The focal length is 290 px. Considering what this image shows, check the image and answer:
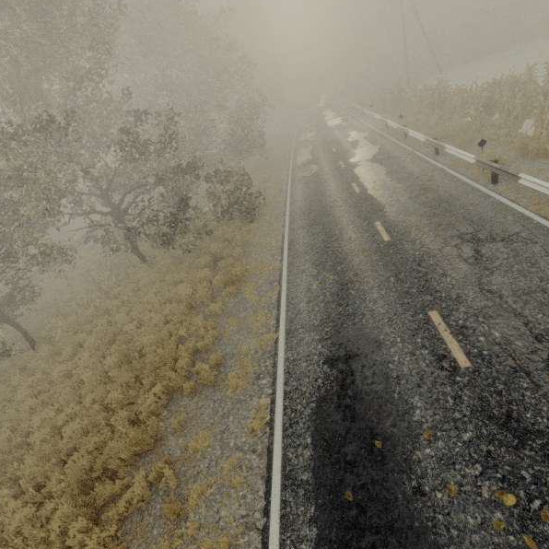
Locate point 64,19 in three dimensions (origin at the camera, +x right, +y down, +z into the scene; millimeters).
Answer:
(-7563, -9149, 10426)

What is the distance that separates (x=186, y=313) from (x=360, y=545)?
29.2 ft

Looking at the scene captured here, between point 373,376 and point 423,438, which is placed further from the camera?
point 373,376

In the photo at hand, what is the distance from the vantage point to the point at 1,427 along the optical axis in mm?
9893

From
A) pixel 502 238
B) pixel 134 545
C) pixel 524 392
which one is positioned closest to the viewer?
pixel 524 392

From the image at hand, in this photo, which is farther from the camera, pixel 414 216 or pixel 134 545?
pixel 414 216

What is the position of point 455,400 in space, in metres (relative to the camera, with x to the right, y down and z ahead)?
(2.98, 2.07, 4.90)

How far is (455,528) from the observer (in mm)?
3722

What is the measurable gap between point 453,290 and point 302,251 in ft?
18.5

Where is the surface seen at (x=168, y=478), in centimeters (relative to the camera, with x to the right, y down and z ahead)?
(-202, 386, 563)

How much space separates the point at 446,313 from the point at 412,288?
1134mm

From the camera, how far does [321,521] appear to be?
14.2 ft

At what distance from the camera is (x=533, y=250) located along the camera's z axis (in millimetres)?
6974

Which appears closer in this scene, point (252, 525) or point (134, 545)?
point (252, 525)

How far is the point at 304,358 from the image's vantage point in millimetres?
6975

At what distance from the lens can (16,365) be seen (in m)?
12.7

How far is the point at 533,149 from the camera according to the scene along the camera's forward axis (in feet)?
35.5

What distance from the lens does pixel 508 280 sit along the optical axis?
649 centimetres

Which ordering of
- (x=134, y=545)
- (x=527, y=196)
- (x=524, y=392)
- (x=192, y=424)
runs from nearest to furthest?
(x=524, y=392) < (x=134, y=545) < (x=192, y=424) < (x=527, y=196)

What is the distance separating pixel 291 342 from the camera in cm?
762

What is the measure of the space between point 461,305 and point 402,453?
3.45m
